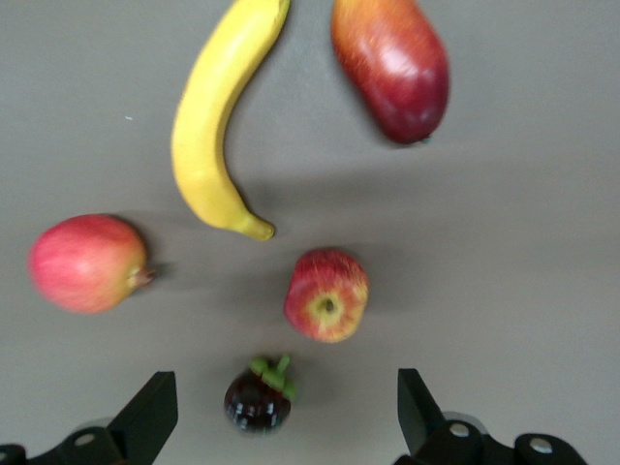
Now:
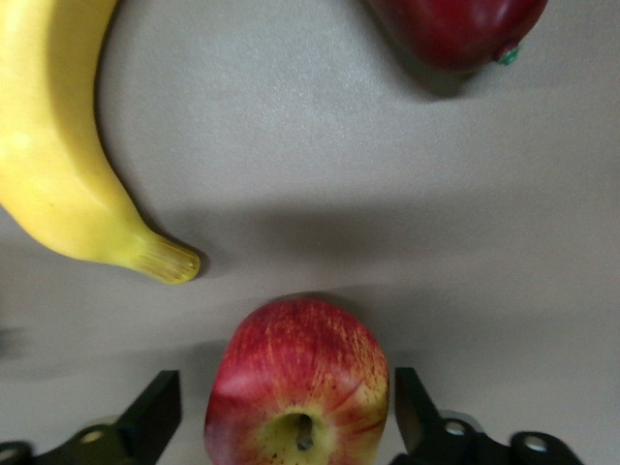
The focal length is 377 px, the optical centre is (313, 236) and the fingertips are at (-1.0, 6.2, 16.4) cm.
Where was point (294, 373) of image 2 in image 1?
[326, 279]
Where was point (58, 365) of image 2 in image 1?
[193, 282]
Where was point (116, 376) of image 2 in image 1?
[225, 287]
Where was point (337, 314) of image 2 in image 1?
[344, 256]
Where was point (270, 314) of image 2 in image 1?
[313, 255]
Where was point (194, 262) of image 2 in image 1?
[271, 229]
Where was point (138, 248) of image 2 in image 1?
[245, 222]
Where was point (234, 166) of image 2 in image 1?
[291, 179]
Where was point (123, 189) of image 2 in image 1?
[237, 193]
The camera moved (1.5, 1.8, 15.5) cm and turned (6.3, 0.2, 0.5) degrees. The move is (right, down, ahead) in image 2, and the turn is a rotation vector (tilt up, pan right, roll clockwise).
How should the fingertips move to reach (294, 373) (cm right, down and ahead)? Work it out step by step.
In image 1: (326, 279)
Lens distortion: small
Corrected for the turn = (326, 279) rotated by (-6.3, -0.2, -0.5) degrees = (325, 322)
Shift in y = 322 - 373 = -51 px
Pixels from centre = 322 - 236 = 86 px
Depth = (focal length × move down - pixels from centre × move ahead) / shift = (377 × 1.8 - 86 × 15.5) / (-51) = (678.6 - 1333) / (-51) = -654.4 / (-51) = 12.8 cm
Right of the camera = (x - centre x) × depth / focal length = (294 - 313) × 12.8 / 377 = -0.6 cm
Down from the camera = (y - centre y) × depth / focal length = (373 - 236) × 12.8 / 377 = 4.7 cm
Offset = (right, down, depth) - fingertips = (-0.6, 4.7, 12.8) - (-1.0, 6.2, 16.4) = (0.4, -1.5, -3.6) cm
Would the fingertips close on that exact spot? no
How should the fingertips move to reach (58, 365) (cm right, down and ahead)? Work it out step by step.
In image 1: (193, 282)
Lens distortion: small
Corrected for the turn = (193, 282) rotated by (-6.3, -0.2, -0.5) degrees = (190, 326)
Shift in x = 190 - 58 = 132 px
Pixels from centre = 190 - 313 = -123 px
Depth = (focal length × move right - pixels from centre × move ahead) / shift = (377 × 1.5 - (-123) × 15.5) / 132 = (565.5 - (-1906.5)) / 132 = 2472 / 132 = 18.7 cm
Right of the camera ≈ -12.8 cm
Down from the camera ≈ 6.5 cm
Offset = (right, down, depth) - fingertips = (-12.8, 6.5, 18.7) - (-1.0, 6.2, 16.4) = (-11.8, 0.3, 2.3) cm
Would the fingertips close on that exact spot? no
